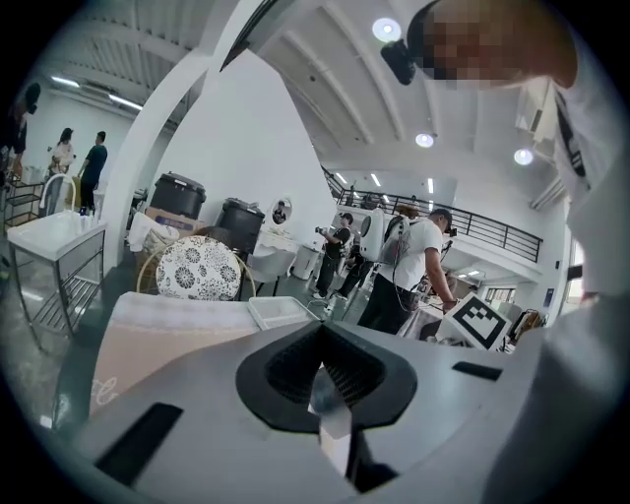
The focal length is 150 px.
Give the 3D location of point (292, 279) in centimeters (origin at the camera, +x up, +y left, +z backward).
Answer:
(-61.1, 50.5, -306.1)

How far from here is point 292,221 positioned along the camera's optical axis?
3170 mm

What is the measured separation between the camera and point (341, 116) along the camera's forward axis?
15.399 feet

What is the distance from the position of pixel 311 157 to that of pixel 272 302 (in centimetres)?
329.8

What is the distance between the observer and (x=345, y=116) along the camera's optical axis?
15.192 ft

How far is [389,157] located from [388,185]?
1507 millimetres

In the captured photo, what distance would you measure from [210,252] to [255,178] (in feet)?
6.822

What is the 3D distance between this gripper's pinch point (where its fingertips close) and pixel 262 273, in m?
1.247

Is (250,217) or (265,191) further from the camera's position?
(265,191)

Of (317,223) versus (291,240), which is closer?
(291,240)

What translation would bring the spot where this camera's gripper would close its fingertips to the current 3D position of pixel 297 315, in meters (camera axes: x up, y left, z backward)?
(-0.191, 0.079, -0.414)

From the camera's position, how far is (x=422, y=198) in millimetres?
5714

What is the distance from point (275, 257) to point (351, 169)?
20.601 feet

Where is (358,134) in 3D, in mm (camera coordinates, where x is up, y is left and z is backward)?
(4949, -1785, -5298)

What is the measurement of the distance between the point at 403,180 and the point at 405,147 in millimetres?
1502

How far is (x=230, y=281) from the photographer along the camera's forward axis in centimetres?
68.2

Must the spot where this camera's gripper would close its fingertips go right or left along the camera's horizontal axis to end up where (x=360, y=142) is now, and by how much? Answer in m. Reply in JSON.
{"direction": "right", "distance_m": 1.938}

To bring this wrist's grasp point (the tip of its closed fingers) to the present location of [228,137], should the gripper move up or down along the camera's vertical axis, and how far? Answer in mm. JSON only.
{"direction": "up", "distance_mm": 1739}

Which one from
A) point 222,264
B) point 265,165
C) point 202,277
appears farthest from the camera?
point 265,165

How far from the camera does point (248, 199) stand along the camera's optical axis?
229.7 cm

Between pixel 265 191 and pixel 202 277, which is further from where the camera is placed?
pixel 265 191

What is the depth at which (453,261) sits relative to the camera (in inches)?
174.73

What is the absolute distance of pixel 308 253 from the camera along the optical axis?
3.192m

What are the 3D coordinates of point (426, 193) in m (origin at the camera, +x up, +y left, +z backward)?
(2.512, -4.860, -5.493)

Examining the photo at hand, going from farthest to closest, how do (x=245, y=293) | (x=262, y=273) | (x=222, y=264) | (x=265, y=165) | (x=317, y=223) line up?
(x=317, y=223), (x=265, y=165), (x=245, y=293), (x=262, y=273), (x=222, y=264)

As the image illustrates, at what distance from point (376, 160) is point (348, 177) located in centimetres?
171.8

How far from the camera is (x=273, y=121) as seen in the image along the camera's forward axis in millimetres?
2075
